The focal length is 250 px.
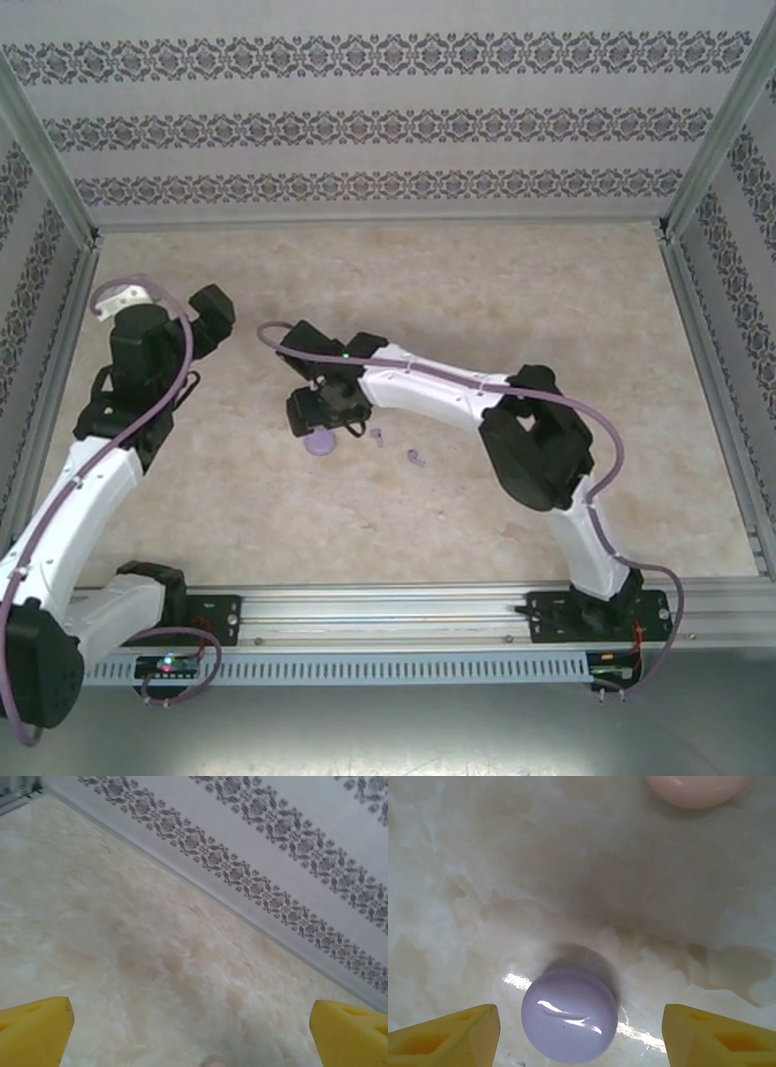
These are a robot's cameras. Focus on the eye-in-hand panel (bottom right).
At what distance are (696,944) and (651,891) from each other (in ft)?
0.112

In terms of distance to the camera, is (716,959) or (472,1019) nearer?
(472,1019)

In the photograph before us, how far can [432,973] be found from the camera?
15.4 cm

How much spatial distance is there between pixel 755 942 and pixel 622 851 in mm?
77

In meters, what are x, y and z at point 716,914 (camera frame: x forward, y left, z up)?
(0.120, -0.064, 0.003)

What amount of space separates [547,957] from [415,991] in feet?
0.302

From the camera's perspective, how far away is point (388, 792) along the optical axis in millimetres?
140

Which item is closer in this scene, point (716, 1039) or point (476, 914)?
point (716, 1039)

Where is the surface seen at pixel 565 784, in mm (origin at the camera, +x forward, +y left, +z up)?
(123, 8, 67)

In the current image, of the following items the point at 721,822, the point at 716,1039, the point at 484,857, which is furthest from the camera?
the point at 484,857

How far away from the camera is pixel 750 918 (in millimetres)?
118

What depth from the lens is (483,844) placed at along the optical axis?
13.5cm

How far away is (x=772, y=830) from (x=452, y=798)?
0.516ft

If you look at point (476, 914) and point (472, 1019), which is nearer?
point (472, 1019)

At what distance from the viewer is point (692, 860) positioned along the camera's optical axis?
0.389ft

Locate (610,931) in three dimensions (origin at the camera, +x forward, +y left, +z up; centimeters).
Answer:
(13.1, -1.5, -0.5)

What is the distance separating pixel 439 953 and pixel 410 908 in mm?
32

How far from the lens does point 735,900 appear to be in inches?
4.65

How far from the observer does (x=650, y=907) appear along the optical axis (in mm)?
125

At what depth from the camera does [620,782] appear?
119 millimetres

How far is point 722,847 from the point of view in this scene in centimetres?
11.6

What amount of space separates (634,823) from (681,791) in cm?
2.6

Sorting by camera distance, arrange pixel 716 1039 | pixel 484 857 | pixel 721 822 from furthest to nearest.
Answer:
pixel 484 857, pixel 721 822, pixel 716 1039
